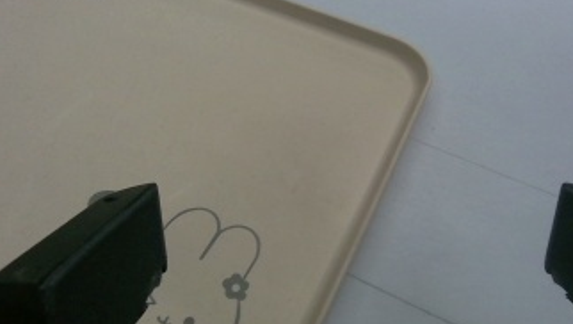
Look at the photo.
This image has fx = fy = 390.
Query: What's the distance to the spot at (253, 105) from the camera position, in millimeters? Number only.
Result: 237
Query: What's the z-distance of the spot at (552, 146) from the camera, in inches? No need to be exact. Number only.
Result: 9
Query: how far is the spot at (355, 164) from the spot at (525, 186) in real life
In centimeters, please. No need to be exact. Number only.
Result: 10
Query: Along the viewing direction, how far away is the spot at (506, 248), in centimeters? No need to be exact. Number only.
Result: 19
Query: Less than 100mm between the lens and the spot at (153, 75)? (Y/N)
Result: N
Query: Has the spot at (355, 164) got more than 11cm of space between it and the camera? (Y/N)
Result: Y
